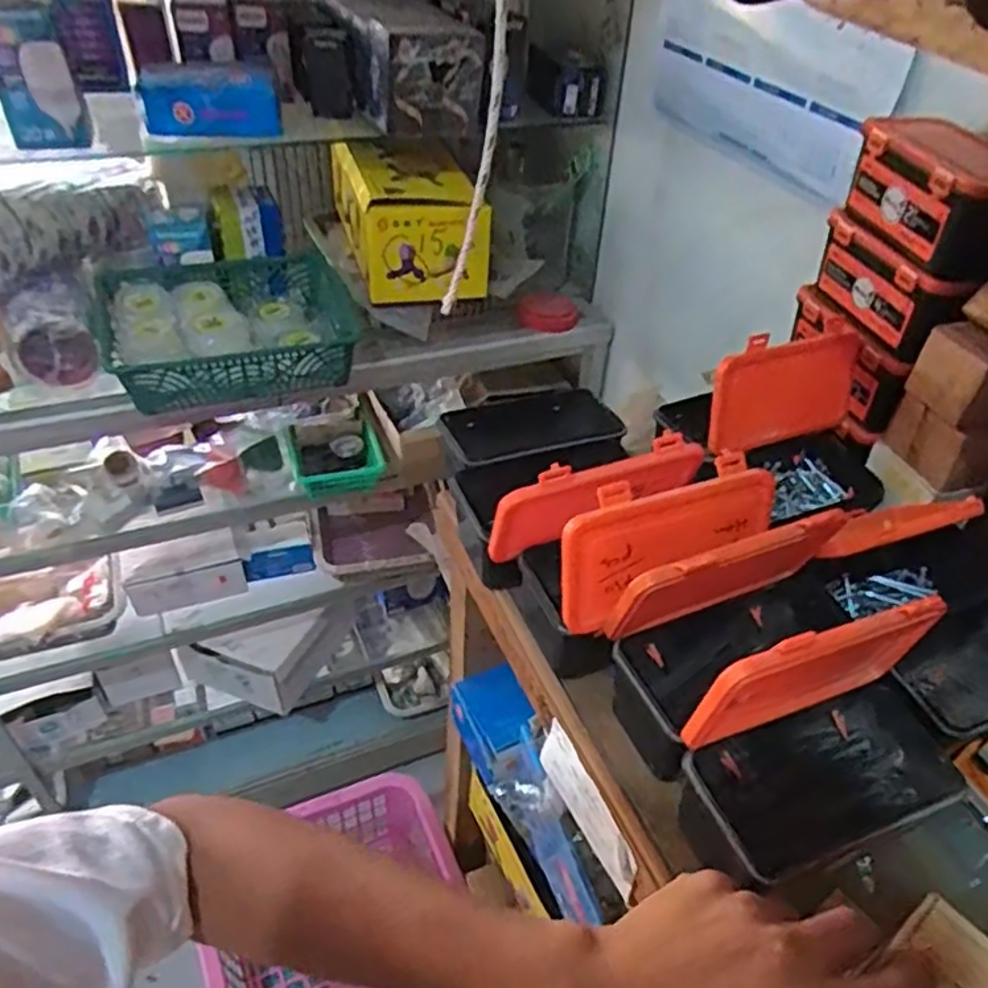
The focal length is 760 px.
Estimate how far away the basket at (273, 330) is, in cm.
98.5
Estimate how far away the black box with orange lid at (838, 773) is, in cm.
39.7
